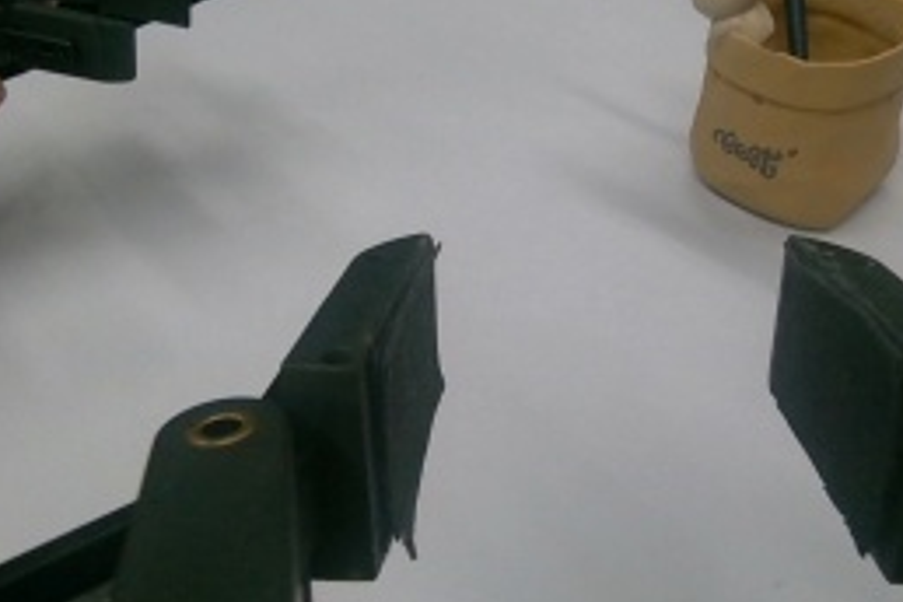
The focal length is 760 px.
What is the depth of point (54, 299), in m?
0.337
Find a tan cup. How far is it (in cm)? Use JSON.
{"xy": [796, 117], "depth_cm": 27.7}
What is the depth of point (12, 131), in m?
0.449
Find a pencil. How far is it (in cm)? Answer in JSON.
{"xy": [796, 36], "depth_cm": 30.3}
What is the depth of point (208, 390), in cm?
28.8
